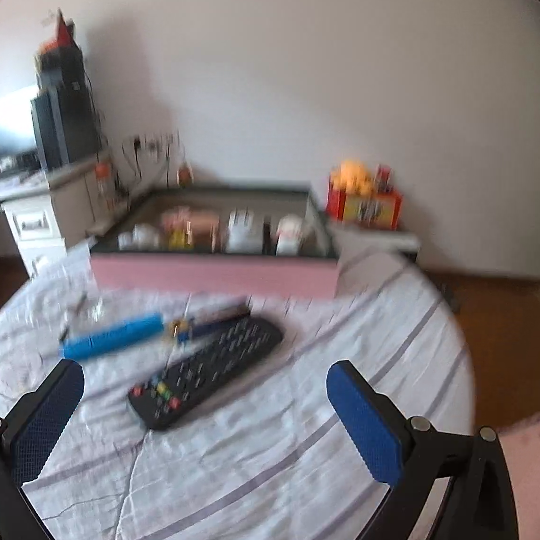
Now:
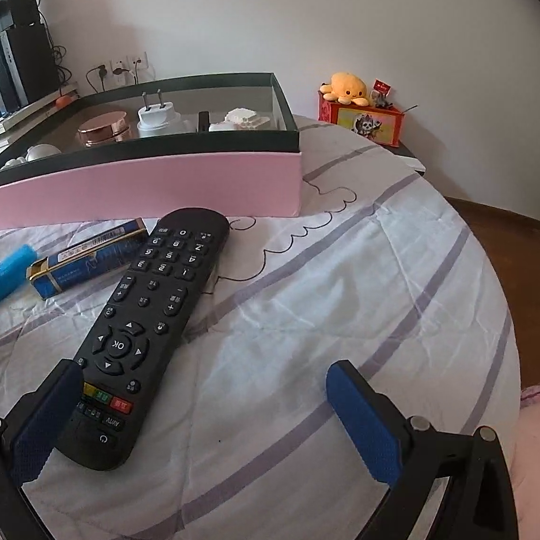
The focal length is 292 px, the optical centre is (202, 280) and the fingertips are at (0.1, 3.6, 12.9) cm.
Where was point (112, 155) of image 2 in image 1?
[212, 251]
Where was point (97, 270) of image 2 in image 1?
[217, 328]
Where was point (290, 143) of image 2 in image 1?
[333, 261]
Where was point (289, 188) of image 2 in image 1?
[332, 284]
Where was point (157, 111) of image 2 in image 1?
[243, 223]
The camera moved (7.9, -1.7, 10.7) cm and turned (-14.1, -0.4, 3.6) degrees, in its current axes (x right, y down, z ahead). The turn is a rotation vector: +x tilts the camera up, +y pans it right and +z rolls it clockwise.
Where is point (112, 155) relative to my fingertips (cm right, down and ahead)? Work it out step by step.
In image 1: (212, 251)
Lens distortion: too large to triangulate
Depth ≈ 16.5 cm
Right of the camera ≈ -5.7 cm
Down from the camera ≈ -7.9 cm
Offset = (right, down, depth) - fingertips = (-5.7, -7.9, 16.5) - (0.1, 3.6, 12.9) = (-5.8, -11.5, 3.6) cm
Is that point where the fingertips would close? no
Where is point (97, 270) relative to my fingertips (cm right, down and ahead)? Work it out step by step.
In image 1: (217, 328)
Lens distortion: small
Corrected for the turn = (217, 328) rotated by (14.1, 0.4, -3.6) degrees = (220, 255)
Parallax in x = 220 - 97 = 123 px
Pixels from centre = 220 - 202 = 18 px
Depth = (focal length · move right - pixels from centre · move ahead) / parallax = (292 · 7.9 - 18 · 10.7) / 123 = (2306.8 - 192.6) / 123 = 2114.2 / 123 = 17.2 cm
Right of the camera ≈ -6.5 cm
Down from the camera ≈ -0.6 cm
Offset = (right, down, depth) - fingertips = (-6.5, -0.6, 17.2) - (0.1, 3.6, 12.9) = (-6.6, -4.2, 4.3) cm
Is that point where the fingertips would close? no
